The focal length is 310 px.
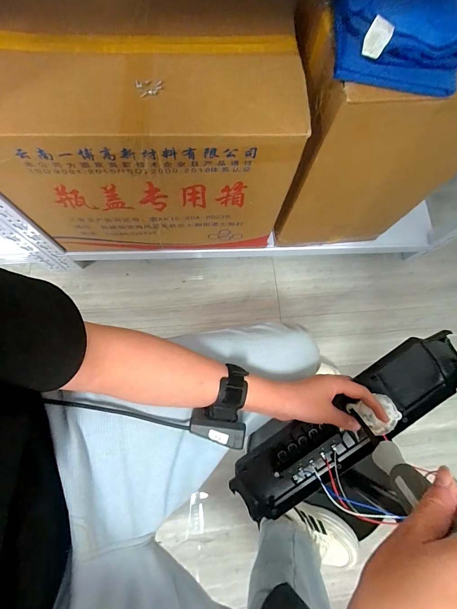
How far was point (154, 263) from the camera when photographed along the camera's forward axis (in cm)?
103.3

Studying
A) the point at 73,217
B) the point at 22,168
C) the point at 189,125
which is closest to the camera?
the point at 189,125

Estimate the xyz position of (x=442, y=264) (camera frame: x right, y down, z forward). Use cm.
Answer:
(78.1, -15.1, 113.9)

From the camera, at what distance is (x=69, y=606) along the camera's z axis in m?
0.340

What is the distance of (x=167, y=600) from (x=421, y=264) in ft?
3.841

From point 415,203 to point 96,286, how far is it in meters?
0.956

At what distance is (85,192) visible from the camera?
1.971ft

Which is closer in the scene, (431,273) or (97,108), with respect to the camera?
(97,108)

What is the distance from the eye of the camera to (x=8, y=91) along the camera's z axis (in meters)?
0.483

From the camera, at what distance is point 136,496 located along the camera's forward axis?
0.391m

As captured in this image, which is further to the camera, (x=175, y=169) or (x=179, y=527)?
(x=179, y=527)

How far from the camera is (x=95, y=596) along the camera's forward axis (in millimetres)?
354

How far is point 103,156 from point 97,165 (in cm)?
2.7

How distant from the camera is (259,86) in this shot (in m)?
0.496

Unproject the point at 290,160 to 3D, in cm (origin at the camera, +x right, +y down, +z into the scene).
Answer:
(11.0, -25.8, 53.8)

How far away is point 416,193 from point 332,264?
0.402 meters

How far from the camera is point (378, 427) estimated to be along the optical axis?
42.7 centimetres

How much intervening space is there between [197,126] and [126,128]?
11.0cm

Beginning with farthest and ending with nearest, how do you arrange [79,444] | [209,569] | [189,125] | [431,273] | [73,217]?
1. [431,273]
2. [209,569]
3. [73,217]
4. [189,125]
5. [79,444]

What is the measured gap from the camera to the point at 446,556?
19.8 cm

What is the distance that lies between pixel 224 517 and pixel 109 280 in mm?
779

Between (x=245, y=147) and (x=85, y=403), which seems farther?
(x=245, y=147)

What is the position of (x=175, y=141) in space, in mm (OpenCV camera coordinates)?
(-84, -260, 475)
